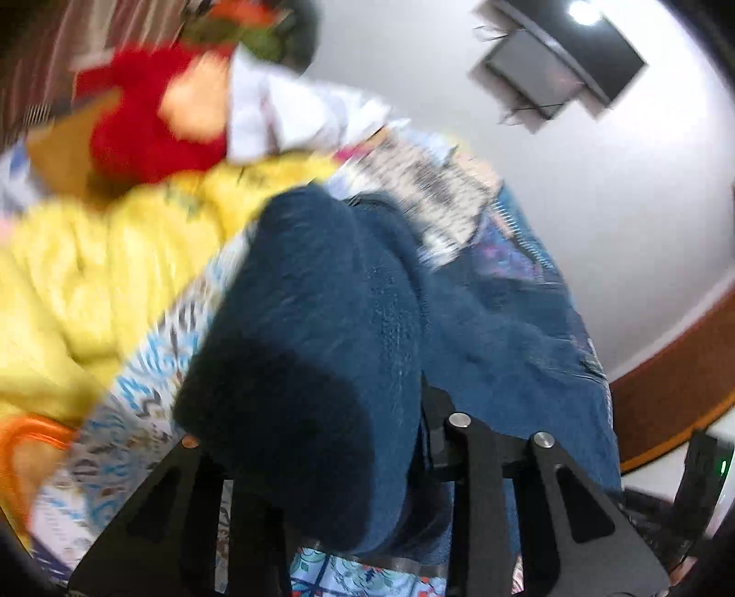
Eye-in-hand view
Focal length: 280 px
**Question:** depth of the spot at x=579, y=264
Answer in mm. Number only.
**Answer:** 1313

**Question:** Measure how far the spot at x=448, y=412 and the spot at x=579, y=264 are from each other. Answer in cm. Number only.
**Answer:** 174.5

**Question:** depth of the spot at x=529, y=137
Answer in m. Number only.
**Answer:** 1.038

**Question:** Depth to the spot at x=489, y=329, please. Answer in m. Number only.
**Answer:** 0.249

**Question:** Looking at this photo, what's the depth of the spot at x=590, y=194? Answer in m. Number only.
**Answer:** 1.064

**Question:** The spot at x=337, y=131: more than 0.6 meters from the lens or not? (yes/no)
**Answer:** No.

